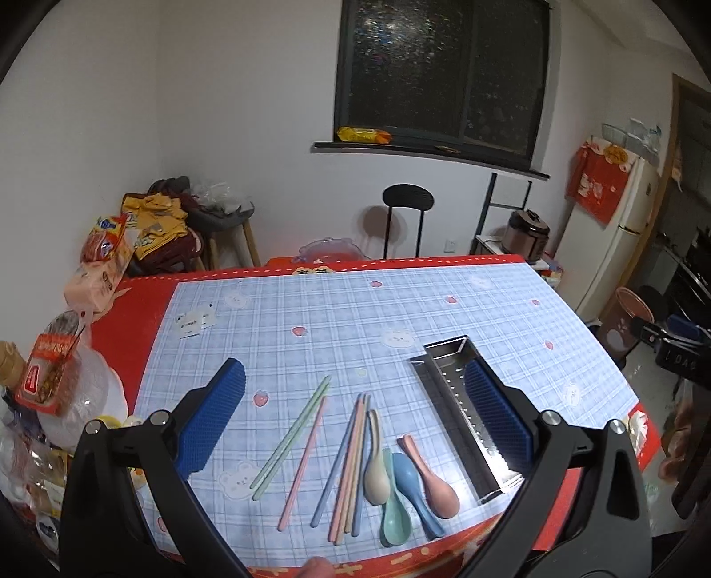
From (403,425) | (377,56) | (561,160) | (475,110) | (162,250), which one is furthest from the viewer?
(561,160)

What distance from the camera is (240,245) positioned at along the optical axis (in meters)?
1.33

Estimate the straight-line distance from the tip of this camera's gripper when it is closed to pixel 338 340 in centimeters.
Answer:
38.2

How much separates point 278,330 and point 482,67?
67.88 inches

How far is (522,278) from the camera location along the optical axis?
720 millimetres

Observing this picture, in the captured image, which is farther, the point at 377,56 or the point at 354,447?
the point at 377,56

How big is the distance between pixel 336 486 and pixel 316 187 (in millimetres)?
1245

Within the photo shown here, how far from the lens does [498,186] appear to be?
146.1cm

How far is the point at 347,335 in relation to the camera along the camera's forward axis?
20.28 inches

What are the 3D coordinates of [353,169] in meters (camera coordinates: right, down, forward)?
(-0.011, -0.566, 1.258)

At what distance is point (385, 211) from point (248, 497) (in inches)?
54.75

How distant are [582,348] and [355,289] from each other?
60.4 cm

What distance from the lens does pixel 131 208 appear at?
2.332 feet

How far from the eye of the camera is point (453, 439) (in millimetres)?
352

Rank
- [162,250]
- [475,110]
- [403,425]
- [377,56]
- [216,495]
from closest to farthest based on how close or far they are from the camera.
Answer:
[216,495], [403,425], [162,250], [377,56], [475,110]

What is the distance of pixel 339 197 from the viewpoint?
4.377ft

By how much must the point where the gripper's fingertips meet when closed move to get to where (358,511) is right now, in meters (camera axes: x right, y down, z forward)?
(0.004, 0.257, 0.132)

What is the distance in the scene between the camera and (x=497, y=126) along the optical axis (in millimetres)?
1353

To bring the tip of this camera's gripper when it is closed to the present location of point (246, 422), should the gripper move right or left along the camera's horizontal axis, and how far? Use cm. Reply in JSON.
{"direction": "left", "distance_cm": 16.4}

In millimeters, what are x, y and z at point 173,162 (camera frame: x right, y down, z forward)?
(-874, -588, 1001)

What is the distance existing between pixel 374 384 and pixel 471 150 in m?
1.51

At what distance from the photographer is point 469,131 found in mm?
1358

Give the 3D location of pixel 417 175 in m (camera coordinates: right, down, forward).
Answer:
(0.326, -0.577, 1.339)

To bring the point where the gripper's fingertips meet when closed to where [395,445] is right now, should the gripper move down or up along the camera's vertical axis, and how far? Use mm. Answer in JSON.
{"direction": "down", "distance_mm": 198}

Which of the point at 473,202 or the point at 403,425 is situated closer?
the point at 403,425

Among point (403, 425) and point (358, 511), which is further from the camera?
point (403, 425)

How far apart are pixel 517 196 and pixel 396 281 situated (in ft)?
4.70
